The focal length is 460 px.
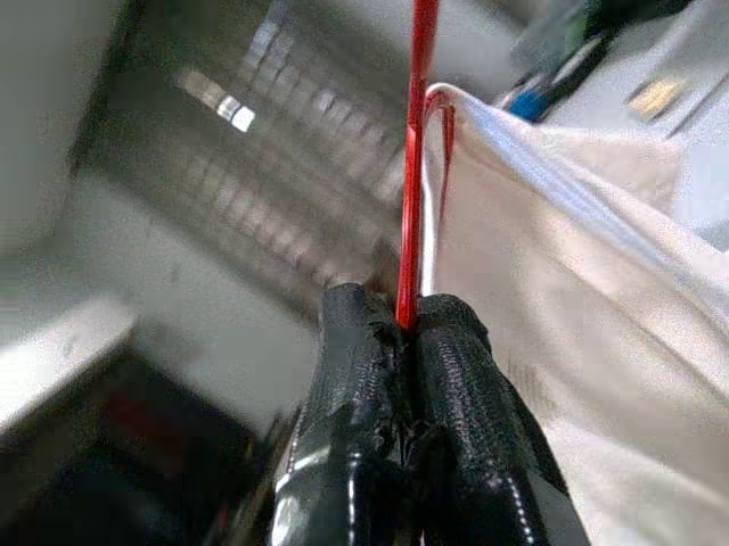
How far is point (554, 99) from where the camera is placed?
1128 mm

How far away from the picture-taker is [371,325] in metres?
0.07

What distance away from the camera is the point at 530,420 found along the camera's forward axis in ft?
0.21

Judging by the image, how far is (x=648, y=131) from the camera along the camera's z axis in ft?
2.11

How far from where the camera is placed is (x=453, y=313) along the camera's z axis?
0.267ft

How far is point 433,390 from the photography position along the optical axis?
67 mm

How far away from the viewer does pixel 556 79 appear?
109.1 centimetres

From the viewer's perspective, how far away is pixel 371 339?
0.07 metres
